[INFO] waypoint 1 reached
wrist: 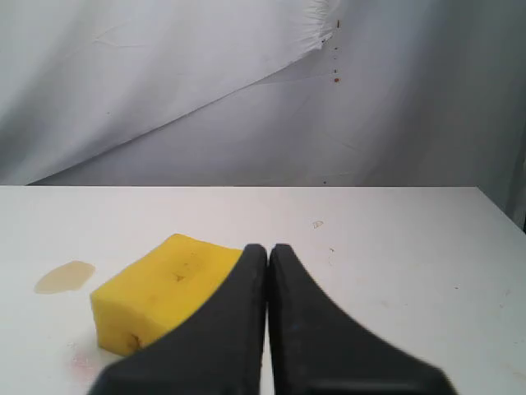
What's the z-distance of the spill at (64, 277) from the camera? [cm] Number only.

49.4

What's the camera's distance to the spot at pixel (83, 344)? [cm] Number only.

39.4

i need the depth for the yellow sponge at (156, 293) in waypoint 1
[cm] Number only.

35.6

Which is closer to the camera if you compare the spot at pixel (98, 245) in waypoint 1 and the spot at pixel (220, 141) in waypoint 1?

spot at pixel (98, 245) in waypoint 1

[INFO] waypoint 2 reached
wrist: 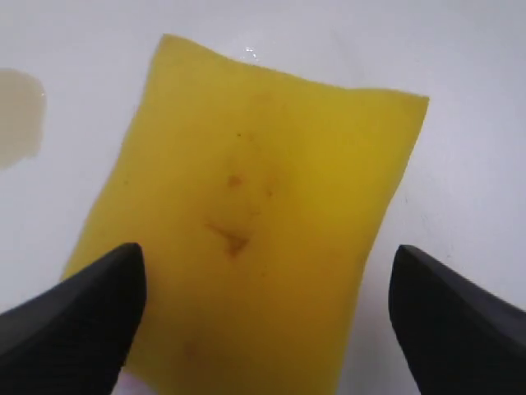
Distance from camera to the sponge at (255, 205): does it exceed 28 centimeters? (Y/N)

N

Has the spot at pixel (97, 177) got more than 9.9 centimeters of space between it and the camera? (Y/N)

Y

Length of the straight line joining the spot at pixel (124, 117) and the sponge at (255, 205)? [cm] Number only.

12.8

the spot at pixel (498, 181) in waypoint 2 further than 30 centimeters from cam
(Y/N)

N

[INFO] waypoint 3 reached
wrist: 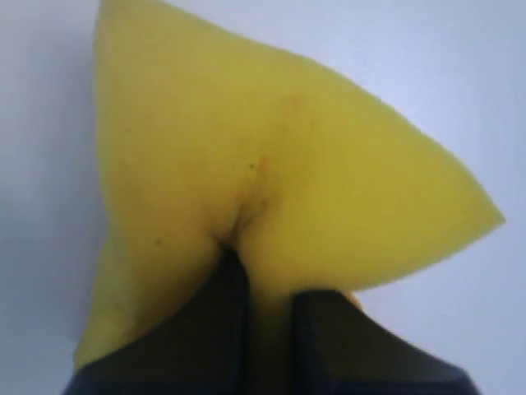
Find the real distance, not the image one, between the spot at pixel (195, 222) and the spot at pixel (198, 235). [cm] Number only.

0.4

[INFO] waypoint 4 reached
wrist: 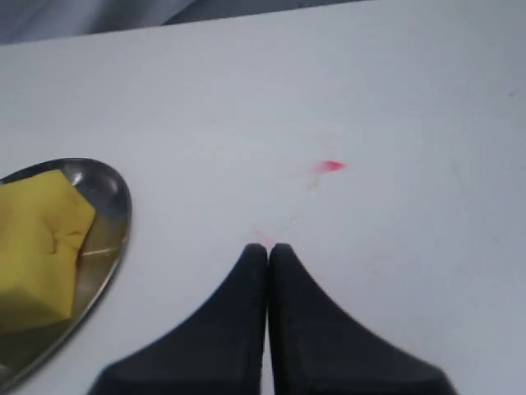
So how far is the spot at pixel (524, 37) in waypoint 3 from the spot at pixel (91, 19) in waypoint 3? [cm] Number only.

16.8

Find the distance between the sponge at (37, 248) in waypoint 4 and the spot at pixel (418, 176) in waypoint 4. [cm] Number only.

31.4

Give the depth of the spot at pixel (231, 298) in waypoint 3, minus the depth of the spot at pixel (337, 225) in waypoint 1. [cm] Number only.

-51.4

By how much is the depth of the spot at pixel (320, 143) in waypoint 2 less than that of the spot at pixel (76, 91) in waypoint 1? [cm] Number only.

75.5

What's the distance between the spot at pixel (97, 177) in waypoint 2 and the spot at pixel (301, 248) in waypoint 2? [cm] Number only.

14.3

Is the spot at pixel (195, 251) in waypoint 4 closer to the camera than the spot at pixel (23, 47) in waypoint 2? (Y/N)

N

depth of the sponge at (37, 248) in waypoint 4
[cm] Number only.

32.1

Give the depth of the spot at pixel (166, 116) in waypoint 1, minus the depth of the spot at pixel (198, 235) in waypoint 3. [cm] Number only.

81.6

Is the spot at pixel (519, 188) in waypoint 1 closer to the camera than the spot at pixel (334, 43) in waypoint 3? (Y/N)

N

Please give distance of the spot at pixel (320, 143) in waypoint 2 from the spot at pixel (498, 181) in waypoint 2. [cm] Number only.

9.7

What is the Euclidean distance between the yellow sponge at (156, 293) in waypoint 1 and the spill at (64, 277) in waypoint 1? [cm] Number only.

20.1

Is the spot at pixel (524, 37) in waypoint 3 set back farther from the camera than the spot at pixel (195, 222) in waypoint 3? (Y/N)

Y

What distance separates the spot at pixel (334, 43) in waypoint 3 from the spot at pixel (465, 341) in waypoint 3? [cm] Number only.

14.1

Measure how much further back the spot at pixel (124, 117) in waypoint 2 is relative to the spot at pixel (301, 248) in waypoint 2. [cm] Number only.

9.6

